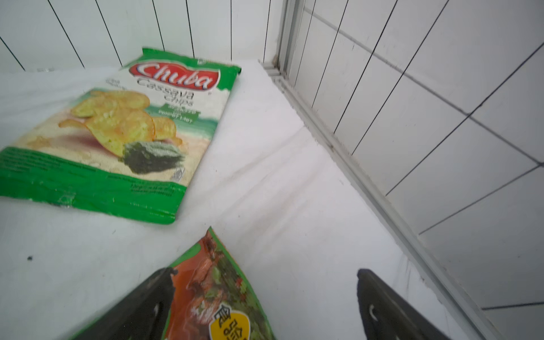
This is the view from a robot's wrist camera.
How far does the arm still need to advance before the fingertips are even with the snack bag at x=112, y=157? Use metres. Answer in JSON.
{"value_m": 0.114}
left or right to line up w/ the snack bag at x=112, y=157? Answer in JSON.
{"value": "left"}
